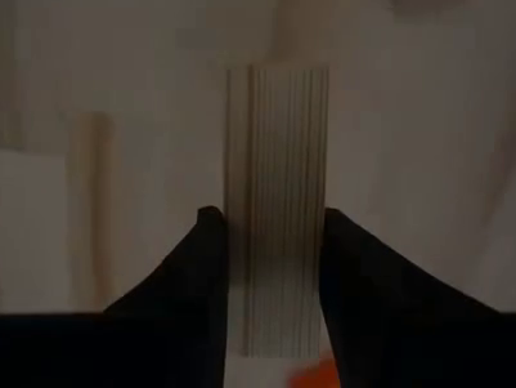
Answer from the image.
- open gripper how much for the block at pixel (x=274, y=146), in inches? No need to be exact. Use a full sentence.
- The block at pixel (x=274, y=146) is approximately 1 inch in width.
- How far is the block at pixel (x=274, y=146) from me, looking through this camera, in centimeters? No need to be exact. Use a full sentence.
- The distance between the lens and the block at pixel (x=274, y=146) is 9 centimeters.
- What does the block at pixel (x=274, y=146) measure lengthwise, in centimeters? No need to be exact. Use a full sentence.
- From one end to the other, the block at pixel (x=274, y=146) is roughly 7 centimeters.
